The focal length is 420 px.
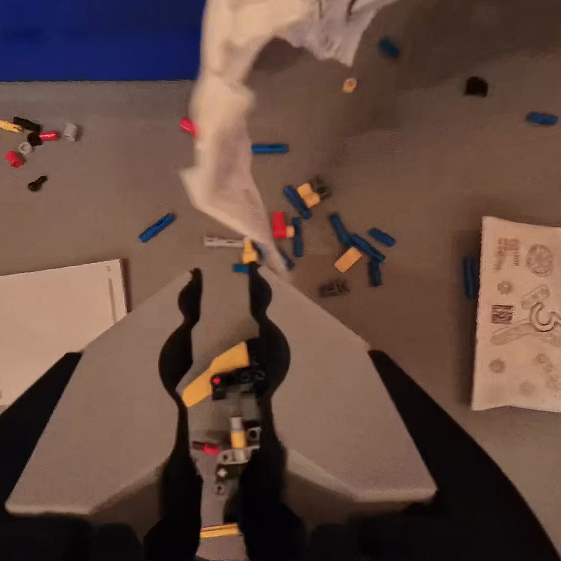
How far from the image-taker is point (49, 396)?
76mm

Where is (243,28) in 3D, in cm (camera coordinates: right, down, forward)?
(-1.3, -7.8, 13.7)

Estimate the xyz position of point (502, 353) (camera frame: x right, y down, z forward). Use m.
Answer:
(0.123, 0.044, 0.252)

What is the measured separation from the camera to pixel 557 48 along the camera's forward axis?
0.998 ft

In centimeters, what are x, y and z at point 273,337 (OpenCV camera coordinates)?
(-0.3, 1.5, 10.6)

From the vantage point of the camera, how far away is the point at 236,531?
219mm

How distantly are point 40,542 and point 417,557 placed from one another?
0.173 feet

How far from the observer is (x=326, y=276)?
262 mm

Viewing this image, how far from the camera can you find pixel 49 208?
249mm

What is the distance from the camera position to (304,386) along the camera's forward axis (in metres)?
0.085

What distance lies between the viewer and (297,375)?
0.088m

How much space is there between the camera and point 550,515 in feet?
0.820

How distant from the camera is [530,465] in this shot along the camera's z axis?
254 mm
